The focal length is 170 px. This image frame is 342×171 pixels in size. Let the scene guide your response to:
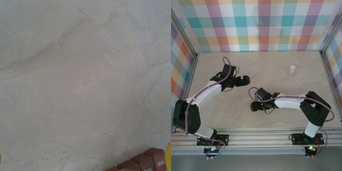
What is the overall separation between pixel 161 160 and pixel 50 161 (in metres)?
0.177

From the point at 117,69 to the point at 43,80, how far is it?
0.125 metres

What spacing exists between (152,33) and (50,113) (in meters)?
0.247

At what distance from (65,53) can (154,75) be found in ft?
0.579

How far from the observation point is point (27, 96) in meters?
0.209

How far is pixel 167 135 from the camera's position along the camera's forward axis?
0.311m

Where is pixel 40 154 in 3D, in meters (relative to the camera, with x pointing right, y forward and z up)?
(-0.058, 0.207, -0.088)

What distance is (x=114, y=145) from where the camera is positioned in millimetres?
258

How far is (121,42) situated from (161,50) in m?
0.098

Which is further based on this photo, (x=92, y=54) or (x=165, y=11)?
(x=165, y=11)

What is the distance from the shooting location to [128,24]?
0.981 ft

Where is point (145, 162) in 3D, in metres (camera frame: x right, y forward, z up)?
(0.091, 0.250, -0.118)

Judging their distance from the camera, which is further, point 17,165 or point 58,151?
point 58,151

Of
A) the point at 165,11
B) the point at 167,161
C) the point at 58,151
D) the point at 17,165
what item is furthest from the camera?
the point at 165,11

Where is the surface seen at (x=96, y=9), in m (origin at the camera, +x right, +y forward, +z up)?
(0.017, 0.272, 0.125)

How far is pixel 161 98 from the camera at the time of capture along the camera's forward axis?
31.6cm

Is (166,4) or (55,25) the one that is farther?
(166,4)

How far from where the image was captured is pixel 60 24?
241mm

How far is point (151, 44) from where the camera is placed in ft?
1.050

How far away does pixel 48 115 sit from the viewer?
0.715 feet

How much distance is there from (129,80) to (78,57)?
9.9 cm

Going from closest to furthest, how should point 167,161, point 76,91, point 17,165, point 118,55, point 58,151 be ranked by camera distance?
1. point 167,161
2. point 17,165
3. point 58,151
4. point 76,91
5. point 118,55

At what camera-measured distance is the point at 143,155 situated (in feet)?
0.876
